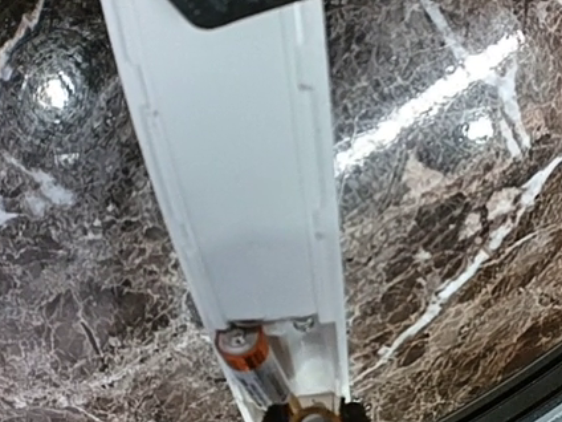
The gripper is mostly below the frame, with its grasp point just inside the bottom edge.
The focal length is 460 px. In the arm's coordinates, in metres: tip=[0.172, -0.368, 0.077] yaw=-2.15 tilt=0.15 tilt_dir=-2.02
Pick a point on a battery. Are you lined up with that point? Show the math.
Battery: pixel (244, 349)
Spot straight below the gripper: (316, 420)
Gap right in the picture: about -0.014 m
Gap up in the picture: about 0.022 m
Picture right, in the arm's axes = (cos(yaw), sin(yaw)) = (cos(-2.15), sin(-2.15)) = (-0.547, -0.837)
Picture up, in the arm's axes = (-sin(yaw), cos(yaw)) = (0.837, -0.547)
Move = gap right * picture right + gap up * picture up = -0.014 * (-0.547, -0.837) + 0.022 * (0.837, -0.547) = (0.026, 0.000) m
Target = tip + move = (0.172, -0.368) + (0.026, 0.000) = (0.198, -0.368) m
Distance to move = sqrt(0.026^2 + 0.000^2) = 0.026 m
Lined up (within 0.02 m)? 0.026 >= 0.02, so no
